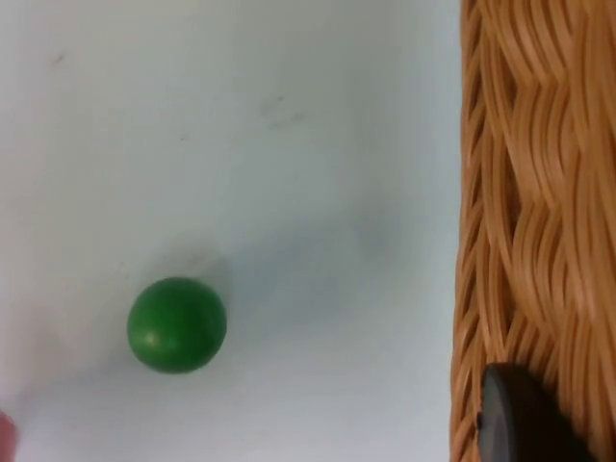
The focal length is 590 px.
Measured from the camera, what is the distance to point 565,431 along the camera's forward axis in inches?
4.37

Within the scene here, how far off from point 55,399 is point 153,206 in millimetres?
98

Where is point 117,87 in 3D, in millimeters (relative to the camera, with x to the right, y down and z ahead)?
(-92, -73, 282)

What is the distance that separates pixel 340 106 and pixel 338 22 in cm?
4.6

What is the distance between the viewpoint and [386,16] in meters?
0.341

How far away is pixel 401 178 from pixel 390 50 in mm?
74

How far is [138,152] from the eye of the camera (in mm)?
284

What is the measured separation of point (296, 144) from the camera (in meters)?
0.318

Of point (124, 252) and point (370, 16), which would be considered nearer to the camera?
point (124, 252)

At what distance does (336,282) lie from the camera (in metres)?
0.327

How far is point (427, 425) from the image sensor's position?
350 millimetres

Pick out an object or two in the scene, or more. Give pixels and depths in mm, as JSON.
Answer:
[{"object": "green ball", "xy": [178, 324], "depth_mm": 251}]

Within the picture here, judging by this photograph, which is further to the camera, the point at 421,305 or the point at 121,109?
the point at 421,305

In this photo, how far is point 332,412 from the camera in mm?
325

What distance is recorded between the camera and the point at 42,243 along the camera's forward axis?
0.878 feet

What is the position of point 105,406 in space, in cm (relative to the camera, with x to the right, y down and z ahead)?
(-9.6, 7.7, 27.8)

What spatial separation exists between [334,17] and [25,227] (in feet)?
0.634
